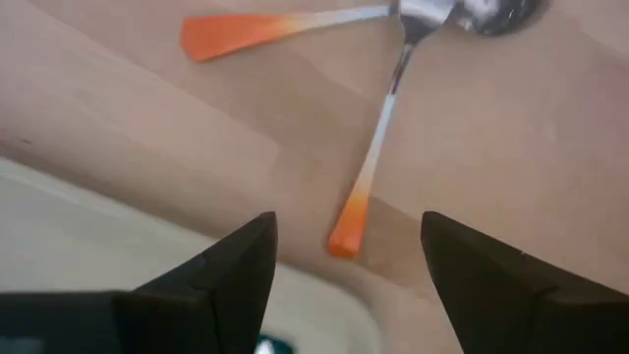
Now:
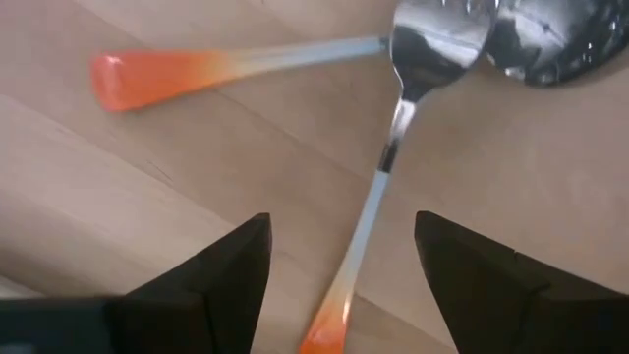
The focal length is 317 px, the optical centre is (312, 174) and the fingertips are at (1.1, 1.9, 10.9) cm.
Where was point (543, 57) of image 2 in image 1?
[486, 19]
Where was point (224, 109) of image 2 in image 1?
[279, 59]
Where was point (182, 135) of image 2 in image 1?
[246, 78]
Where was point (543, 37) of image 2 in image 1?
[485, 7]
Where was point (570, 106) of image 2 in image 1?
[504, 51]
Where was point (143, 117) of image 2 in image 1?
[219, 65]
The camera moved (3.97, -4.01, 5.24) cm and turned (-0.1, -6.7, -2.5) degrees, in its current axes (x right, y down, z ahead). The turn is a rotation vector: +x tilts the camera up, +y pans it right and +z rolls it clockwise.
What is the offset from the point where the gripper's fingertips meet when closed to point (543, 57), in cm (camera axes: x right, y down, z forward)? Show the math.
Match in image 1: (486, 19)
Lens distortion: small
With the camera's turn undone = (486, 19) rotated by (0.1, 6.7, 2.5) degrees = (545, 15)
Shift in y = 15 - 57 = -42 px
Pixels from centre = 15 - 174 = -159 px
Depth = (focal length × move down - pixels from centre × move ahead) / shift = (317 × (-4.01) - (-159) × 5.24) / (-42) = (-1271.17 - (-833.16)) / (-42) = -438.01 / (-42) = 10.4 cm
Right of the camera = (x - centre x) × depth / focal length = (543 - 312) × 10.4 / 317 = 7.6 cm
Down from the camera = (y - centre y) × depth / focal length = (57 - 174) × 10.4 / 317 = -3.8 cm
From the fingertips = (right, down, depth) - fingertips = (7.6, -3.8, 10.4) - (1.1, 1.9, 10.9) = (6.5, -5.7, -0.5) cm
Between the fingers? no
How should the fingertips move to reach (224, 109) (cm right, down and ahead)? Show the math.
Match in image 1: (279, 59)
Lens distortion: small
With the camera's turn undone = (279, 59) rotated by (0.1, 6.7, 2.5) degrees = (321, 58)
Shift in x = 321 - 224 = 97 px
Pixels from centre = 321 - 312 = 9 px
Depth = (focal length × move right - pixels from centre × move ahead) / shift = (317 × 3.97 - 9 × 5.24) / 97 = (1258.49 - 47.16) / 97 = 1211.33 / 97 = 12.5 cm
Right of the camera = (x - centre x) × depth / focal length = (224 - 312) × 12.5 / 317 = -3.5 cm
Down from the camera = (y - centre y) × depth / focal length = (109 - 174) × 12.5 / 317 = -2.6 cm
From the fingertips = (right, down, depth) - fingertips = (-3.5, -2.6, 12.5) - (1.1, 1.9, 10.9) = (-4.6, -4.5, 1.6) cm
Between the fingers? no
